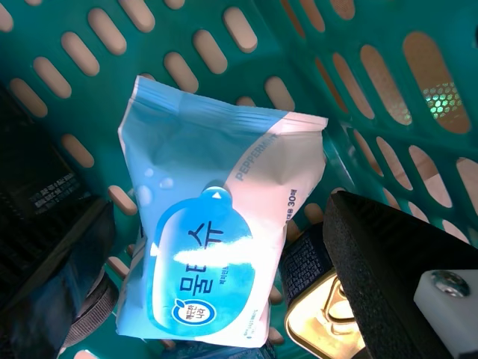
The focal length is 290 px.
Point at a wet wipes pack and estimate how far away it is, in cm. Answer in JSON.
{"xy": [201, 261], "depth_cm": 12.2}
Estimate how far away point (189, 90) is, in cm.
15.2
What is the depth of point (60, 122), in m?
0.156
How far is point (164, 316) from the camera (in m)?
0.136
